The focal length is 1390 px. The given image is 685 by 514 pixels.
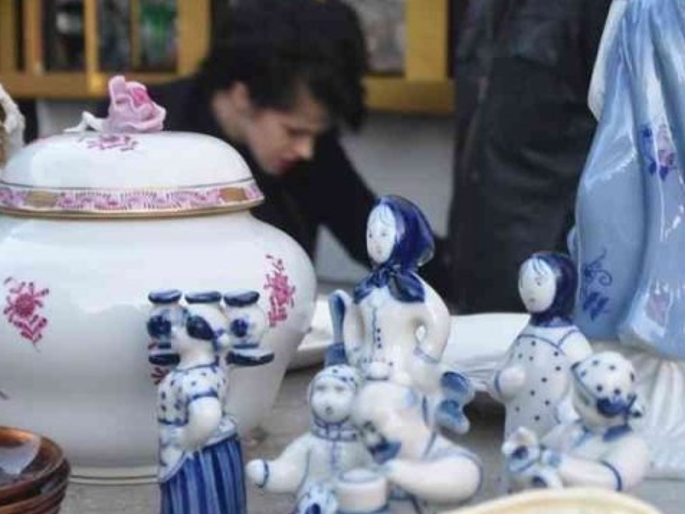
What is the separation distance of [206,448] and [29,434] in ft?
0.49

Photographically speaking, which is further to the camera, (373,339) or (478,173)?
(478,173)

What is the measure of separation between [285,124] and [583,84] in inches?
20.7

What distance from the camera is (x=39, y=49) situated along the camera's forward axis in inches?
148

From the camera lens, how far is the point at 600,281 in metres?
1.07

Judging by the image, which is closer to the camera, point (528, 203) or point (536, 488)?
point (536, 488)

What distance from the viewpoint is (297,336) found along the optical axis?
1.21m

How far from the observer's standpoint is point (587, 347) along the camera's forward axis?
0.89 metres

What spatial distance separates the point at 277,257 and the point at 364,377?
0.35 meters

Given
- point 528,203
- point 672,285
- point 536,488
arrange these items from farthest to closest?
point 528,203, point 672,285, point 536,488

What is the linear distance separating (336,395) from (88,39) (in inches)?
105

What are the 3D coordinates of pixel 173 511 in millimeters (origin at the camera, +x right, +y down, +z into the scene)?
(-118, 180, 1010)

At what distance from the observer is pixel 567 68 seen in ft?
6.11

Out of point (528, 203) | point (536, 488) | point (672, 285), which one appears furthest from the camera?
point (528, 203)

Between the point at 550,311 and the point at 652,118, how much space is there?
237mm

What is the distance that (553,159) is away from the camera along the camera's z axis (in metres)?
1.89

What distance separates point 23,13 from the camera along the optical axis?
12.6 feet

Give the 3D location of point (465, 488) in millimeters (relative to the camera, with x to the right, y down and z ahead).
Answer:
(71, 132, 796)

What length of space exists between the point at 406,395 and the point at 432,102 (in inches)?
75.3

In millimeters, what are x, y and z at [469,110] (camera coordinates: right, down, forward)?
(202, -232, 2186)

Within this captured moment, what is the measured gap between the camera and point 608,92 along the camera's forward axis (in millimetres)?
1104

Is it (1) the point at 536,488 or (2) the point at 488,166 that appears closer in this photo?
(1) the point at 536,488

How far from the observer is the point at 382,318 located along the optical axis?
90 cm
